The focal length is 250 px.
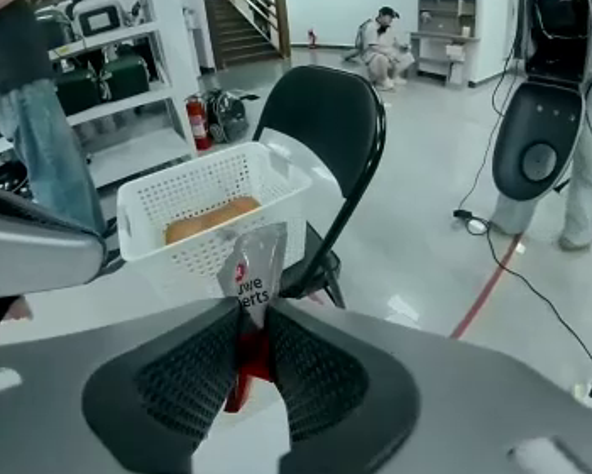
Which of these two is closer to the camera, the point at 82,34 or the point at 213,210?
the point at 213,210

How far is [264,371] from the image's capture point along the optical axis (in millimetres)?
113

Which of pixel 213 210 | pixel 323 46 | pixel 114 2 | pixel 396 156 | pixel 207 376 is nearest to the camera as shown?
pixel 207 376

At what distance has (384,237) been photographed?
1.213 metres

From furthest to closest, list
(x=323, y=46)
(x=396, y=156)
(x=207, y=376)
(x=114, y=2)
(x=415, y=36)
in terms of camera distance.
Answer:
(x=323, y=46), (x=415, y=36), (x=396, y=156), (x=114, y=2), (x=207, y=376)

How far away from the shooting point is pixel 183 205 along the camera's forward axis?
0.586 metres

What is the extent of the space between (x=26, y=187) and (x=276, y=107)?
1.771m

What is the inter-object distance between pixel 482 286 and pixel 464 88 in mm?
3222

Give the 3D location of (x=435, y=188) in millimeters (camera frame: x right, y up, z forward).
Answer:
(832, 252, 1441)

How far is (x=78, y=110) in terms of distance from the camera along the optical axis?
3.511 ft

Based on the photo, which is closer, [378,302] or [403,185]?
[378,302]

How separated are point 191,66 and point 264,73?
1.989 meters

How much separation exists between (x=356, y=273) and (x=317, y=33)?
207.36 inches

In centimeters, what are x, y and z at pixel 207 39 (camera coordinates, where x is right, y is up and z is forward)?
(-126.8, 288.5, 289.9)

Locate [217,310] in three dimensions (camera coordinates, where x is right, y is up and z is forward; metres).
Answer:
(-0.029, -0.029, 0.095)

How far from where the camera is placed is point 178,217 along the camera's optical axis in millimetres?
596

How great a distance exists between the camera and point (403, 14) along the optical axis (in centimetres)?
286.0

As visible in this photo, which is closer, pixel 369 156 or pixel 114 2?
pixel 369 156

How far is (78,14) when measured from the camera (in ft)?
2.439

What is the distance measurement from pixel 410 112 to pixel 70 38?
287.6 centimetres

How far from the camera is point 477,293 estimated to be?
95.7 centimetres

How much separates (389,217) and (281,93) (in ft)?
2.997

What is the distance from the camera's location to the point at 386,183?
1508mm
